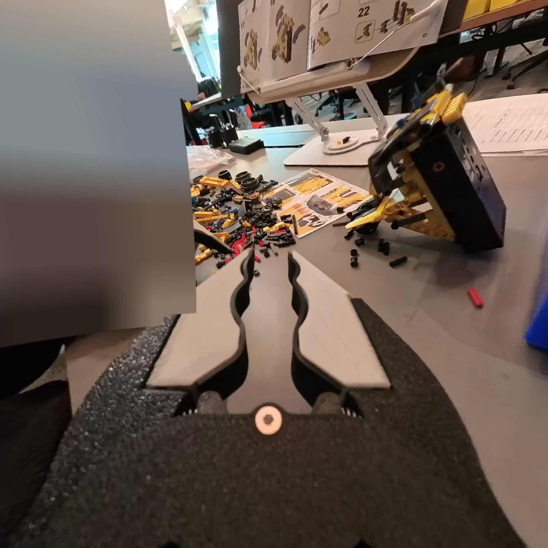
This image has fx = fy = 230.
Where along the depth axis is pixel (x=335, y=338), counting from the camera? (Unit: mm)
Approx. 77 millimetres.

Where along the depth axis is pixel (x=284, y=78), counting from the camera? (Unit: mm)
Approx. 377 millimetres.

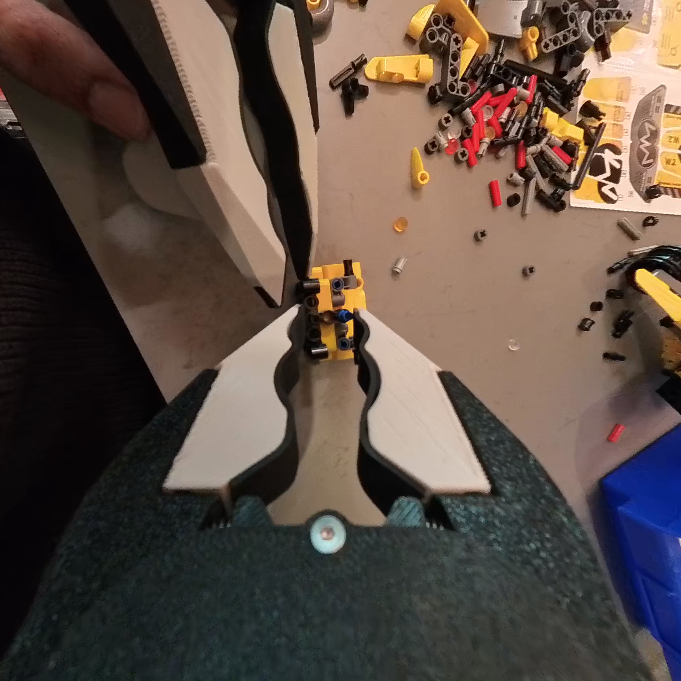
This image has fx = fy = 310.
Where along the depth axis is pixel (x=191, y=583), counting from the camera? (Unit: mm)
Approx. 46 millimetres.

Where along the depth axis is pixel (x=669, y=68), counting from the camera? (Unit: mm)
Approx. 223 millimetres.

